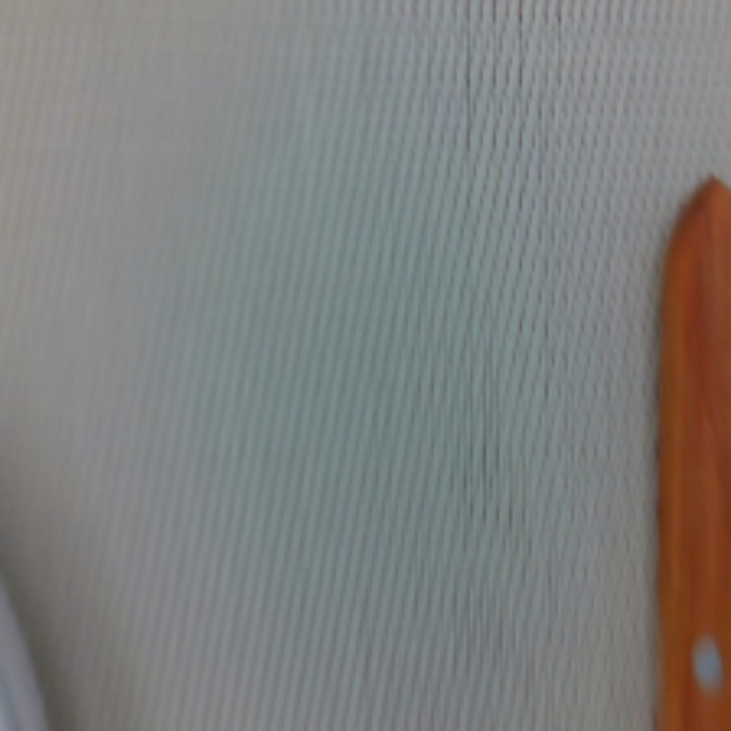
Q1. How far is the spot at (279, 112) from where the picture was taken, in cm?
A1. It's about 16.5cm away.

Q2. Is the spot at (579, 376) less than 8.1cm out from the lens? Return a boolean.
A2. False

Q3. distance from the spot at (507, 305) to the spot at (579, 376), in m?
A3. Around 0.018m.

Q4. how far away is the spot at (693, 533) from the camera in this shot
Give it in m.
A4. Around 0.169m.

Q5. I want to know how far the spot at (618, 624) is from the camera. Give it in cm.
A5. It's roughly 17.0cm from the lens.

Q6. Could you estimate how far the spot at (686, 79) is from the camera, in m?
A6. 0.173m or so.

